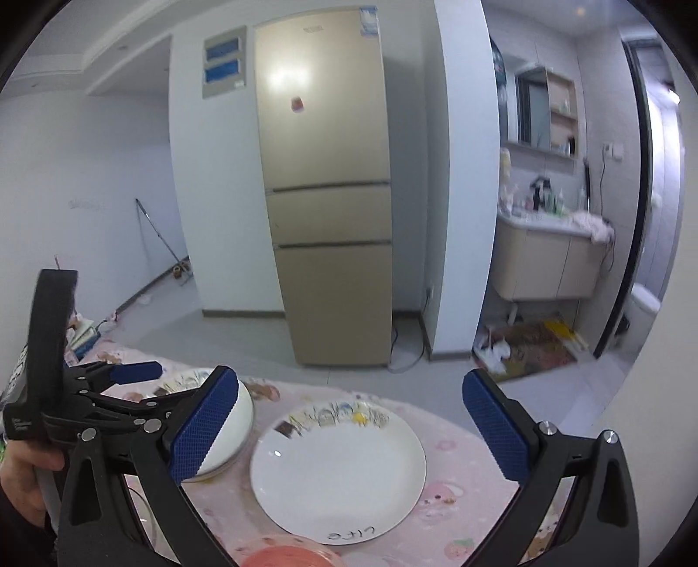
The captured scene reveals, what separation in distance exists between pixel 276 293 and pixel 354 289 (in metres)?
0.85

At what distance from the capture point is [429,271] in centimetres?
150.5

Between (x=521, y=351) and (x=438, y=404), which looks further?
(x=521, y=351)

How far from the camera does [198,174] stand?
147.8 cm

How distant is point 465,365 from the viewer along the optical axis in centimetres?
138.9

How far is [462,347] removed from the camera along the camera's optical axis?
1411 millimetres

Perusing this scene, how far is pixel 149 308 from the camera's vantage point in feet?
6.96

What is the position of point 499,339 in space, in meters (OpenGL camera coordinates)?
(0.997, -0.315, -1.544)

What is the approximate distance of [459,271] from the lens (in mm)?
1194

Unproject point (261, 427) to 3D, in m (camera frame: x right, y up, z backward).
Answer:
(-0.125, -0.197, -0.338)

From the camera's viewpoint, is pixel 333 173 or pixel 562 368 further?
pixel 562 368

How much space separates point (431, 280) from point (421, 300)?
1.099 feet

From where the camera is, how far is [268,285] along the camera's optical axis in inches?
72.10

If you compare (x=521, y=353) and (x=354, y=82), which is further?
(x=521, y=353)

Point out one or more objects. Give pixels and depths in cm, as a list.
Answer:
- single plate [338, 469]: 28.0 cm

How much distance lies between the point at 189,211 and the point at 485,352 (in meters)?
2.17

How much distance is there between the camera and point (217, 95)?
121.6 cm

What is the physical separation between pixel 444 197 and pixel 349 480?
1.15 metres
